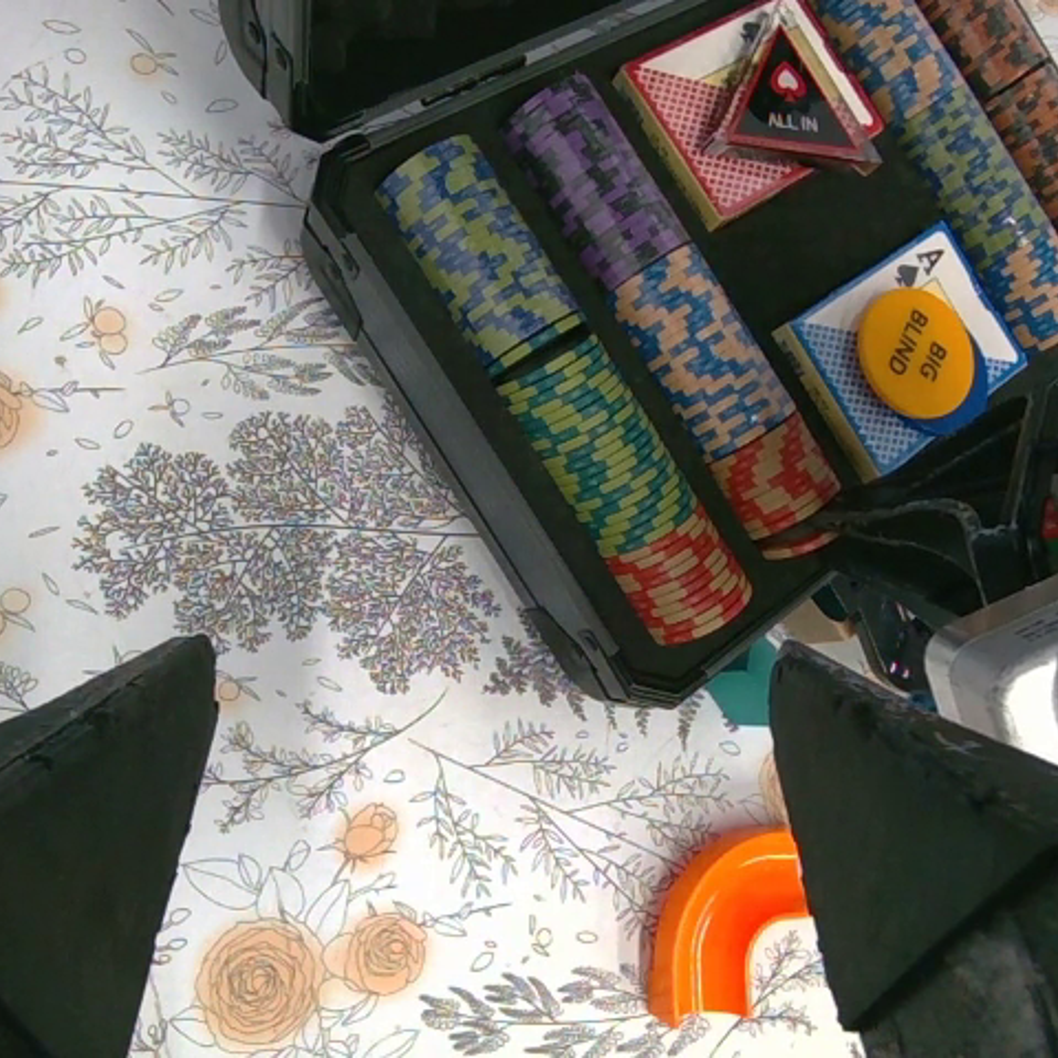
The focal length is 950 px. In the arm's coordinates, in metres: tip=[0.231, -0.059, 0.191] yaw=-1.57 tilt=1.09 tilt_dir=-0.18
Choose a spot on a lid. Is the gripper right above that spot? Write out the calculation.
Lid: at (316, 56)
Where the gripper would land: (315, 688)
Offset right in the image ≈ -0.019 m
Offset up in the image ≈ 0.170 m
Image right, in the arm's axes = (cos(yaw), sin(yaw)) = (cos(-1.57), sin(-1.57)) = (0.001, -1.000)
Image up, in the arm's axes = (-sin(yaw), cos(yaw)) = (1.000, 0.001)
Move = offset right · image right + offset up · image up = -0.019 · (0.001, -1.000) + 0.170 · (1.000, 0.001) = (0.170, 0.019) m
New position = tip + move = (0.231, -0.059) + (0.170, 0.019) = (0.401, -0.040) m
Distance to move = √(0.170² + 0.019²) = 0.171 m
Lined up (within 0.02 m)? 0.171 ≥ 0.02, so no
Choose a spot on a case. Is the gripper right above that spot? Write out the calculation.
Case: at (807, 243)
Where the gripper would land: (315, 688)
Offset right in the image ≈ 0.168 m
Offset up in the image ≈ 0.164 m
Image right, in the arm's axes = (cos(yaw), sin(yaw)) = (cos(-1.57), sin(-1.57)) = (0.001, -1.000)
Image up, in the arm's axes = (-sin(yaw), cos(yaw)) = (1.000, 0.001)
Move = offset right · image right + offset up · image up = 0.168 · (0.001, -1.000) + 0.164 · (1.000, 0.001) = (0.164, -0.168) m
New position = tip + move = (0.231, -0.059) + (0.164, -0.168) = (0.395, -0.227) m
Distance to move = √(0.164² + (-0.168)²) = 0.235 m
Lined up (within 0.02 m)? 0.235 ≥ 0.02, so no
